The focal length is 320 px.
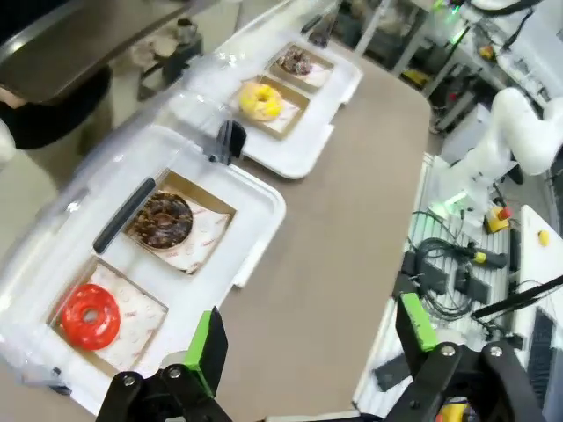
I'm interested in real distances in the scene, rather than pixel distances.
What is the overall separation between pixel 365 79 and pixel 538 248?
0.831 meters

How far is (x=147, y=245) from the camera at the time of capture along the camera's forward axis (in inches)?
17.45

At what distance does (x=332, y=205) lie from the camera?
600mm

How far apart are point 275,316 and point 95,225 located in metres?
0.306

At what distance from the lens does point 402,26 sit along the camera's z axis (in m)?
2.283

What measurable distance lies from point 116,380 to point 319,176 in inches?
22.32

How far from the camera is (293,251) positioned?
536mm

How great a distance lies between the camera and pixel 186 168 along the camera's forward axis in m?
0.542

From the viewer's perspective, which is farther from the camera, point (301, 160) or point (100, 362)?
point (301, 160)

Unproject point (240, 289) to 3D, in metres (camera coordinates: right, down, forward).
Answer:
(-0.062, 0.115, 0.482)

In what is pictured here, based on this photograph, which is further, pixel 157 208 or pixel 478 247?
pixel 478 247

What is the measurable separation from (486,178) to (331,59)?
532 mm

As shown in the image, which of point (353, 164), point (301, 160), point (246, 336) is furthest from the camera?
point (353, 164)

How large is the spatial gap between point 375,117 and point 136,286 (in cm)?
65.8

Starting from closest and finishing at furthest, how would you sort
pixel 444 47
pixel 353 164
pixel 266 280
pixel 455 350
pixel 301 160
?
1. pixel 455 350
2. pixel 266 280
3. pixel 301 160
4. pixel 353 164
5. pixel 444 47

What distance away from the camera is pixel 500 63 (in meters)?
1.587

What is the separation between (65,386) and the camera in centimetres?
31.7

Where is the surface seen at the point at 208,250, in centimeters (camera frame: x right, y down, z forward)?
(-11.3, 5.4, 48.8)

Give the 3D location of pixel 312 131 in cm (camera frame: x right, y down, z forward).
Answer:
(6.7, -17.5, 65.0)

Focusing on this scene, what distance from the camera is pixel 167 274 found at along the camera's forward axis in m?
0.454

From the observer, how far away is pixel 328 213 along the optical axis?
0.590 meters

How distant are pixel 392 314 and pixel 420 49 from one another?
292.3 cm

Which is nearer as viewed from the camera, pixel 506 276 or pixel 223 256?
pixel 223 256
